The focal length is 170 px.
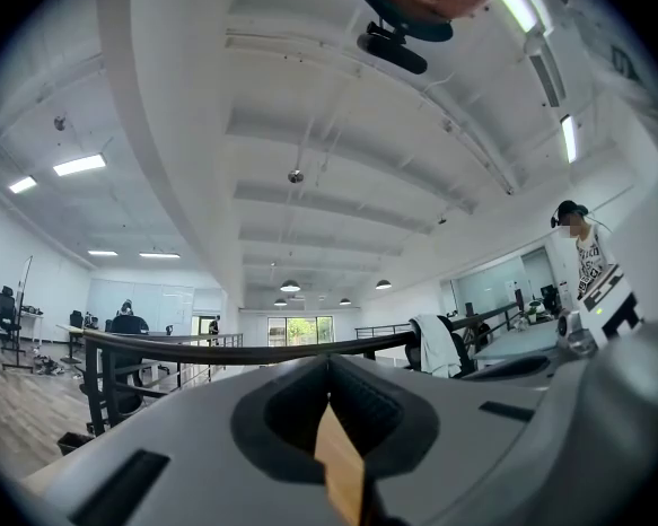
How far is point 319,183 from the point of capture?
10.143ft

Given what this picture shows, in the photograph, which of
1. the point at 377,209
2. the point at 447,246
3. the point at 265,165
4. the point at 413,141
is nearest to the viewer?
the point at 413,141

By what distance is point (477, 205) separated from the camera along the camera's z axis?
11.961 feet

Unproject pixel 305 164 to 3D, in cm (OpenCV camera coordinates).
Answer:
(-39.1, -167.5, 264.0)

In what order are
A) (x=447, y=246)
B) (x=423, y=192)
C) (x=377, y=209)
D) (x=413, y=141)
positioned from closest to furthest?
(x=413, y=141), (x=423, y=192), (x=377, y=209), (x=447, y=246)

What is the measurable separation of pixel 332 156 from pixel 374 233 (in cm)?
279.6

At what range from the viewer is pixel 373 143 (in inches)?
91.71

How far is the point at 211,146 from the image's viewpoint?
60.93 inches

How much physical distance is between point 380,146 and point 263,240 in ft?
11.42

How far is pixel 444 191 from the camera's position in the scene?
10.716ft

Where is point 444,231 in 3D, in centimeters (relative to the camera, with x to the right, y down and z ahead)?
(349.4, -96.1, 460.1)

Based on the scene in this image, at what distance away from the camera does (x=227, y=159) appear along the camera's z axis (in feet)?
7.34

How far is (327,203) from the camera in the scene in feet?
11.94

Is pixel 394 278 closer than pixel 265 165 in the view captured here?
No

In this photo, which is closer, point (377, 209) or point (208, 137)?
point (208, 137)

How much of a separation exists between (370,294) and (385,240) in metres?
2.01

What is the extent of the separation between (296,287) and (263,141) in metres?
3.14

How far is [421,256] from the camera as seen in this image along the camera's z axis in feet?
16.80

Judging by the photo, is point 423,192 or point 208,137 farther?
point 423,192

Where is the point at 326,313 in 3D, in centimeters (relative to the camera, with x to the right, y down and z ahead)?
(-7.4, 174.1, 572.2)

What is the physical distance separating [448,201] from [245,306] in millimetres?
6707

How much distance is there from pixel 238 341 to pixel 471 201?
7687 millimetres

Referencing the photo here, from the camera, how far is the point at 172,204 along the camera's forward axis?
1.17m
